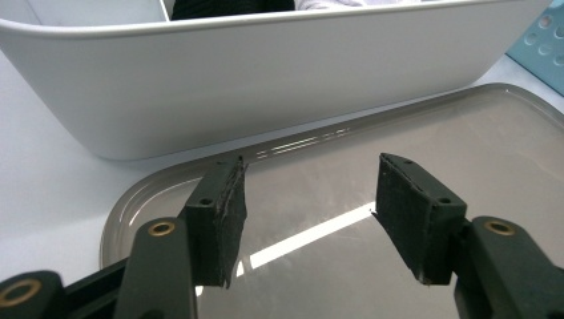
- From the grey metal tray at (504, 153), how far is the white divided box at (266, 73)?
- 17.2 cm
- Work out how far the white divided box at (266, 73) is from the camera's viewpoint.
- 12.9 cm
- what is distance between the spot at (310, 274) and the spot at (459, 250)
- 7.3 cm
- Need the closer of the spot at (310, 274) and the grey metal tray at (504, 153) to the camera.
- the spot at (310, 274)
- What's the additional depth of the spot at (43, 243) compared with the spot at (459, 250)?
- 5.2 cm
